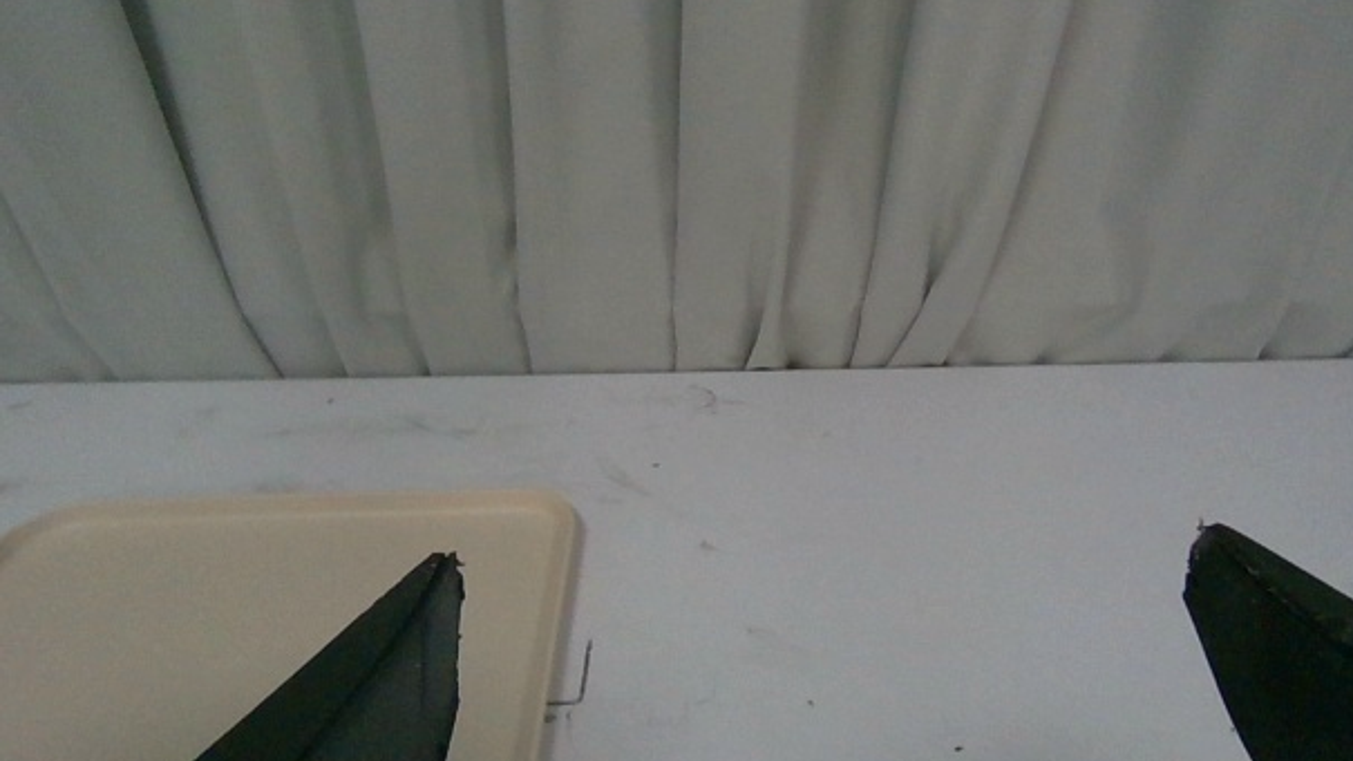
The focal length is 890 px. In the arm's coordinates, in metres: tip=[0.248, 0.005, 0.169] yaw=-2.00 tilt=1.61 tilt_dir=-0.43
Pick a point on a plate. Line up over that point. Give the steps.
Plate: pixel (267, 661)
Going straight down, the gripper lands: below the image
Error right in the image ≈ -0.223 m
Error up in the image ≈ 0.220 m
Image right, in the arm's axes = (cos(yaw), sin(yaw)) = (cos(-2.00), sin(-2.00)) = (-0.416, -0.909)
Image up, in the arm's axes = (-sin(yaw), cos(yaw)) = (0.909, -0.416)
Move = error right × image right + error up × image up = -0.223 × (-0.416, -0.909) + 0.220 × (0.909, -0.416) = (0.293, 0.111) m
New position = tip + move = (0.248, 0.005) + (0.293, 0.111) = (0.541, 0.116) m
Distance to move = √(0.293² + 0.111²) = 0.313 m
Already lined up (within 0.02 m)? 0.313 ≥ 0.02, so no
